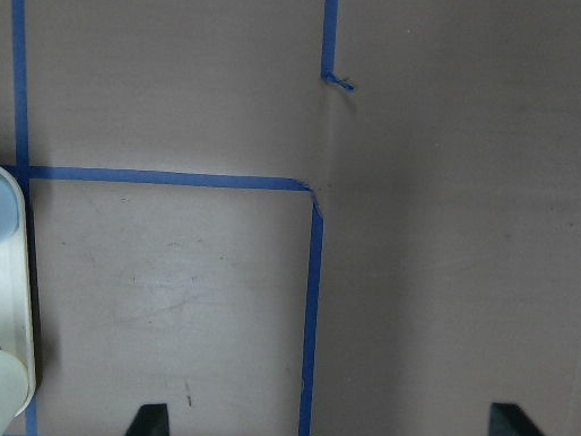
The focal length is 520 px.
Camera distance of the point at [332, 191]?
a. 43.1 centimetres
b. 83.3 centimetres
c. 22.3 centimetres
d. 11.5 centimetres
a
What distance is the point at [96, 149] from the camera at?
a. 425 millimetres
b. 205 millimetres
a
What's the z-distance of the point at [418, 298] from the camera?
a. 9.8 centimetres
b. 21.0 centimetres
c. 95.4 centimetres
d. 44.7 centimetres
d
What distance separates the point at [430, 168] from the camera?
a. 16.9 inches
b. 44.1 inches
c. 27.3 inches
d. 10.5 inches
a
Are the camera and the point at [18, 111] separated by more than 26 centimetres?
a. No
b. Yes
b
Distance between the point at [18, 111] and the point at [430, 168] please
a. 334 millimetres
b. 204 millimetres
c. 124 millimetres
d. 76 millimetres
a
